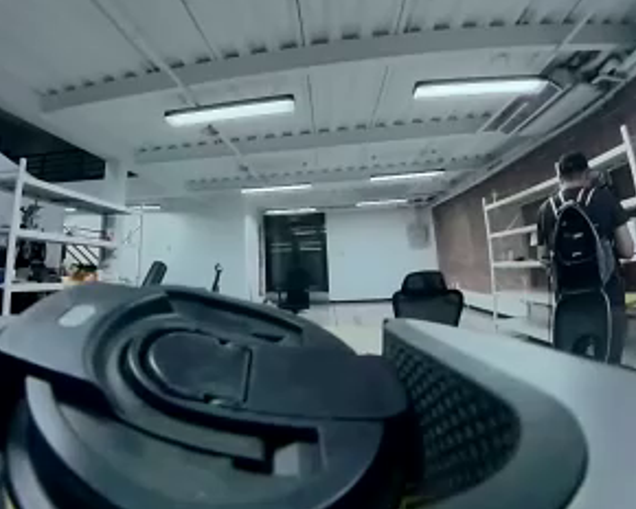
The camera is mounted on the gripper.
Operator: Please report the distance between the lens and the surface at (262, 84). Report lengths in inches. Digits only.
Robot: 105.0
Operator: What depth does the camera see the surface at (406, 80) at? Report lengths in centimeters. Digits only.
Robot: 287.5
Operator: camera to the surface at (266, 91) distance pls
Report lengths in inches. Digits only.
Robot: 110.4
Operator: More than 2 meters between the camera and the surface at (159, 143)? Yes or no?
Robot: yes
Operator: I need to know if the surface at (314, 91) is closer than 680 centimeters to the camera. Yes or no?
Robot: yes
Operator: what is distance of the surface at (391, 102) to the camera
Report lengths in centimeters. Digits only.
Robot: 333.6
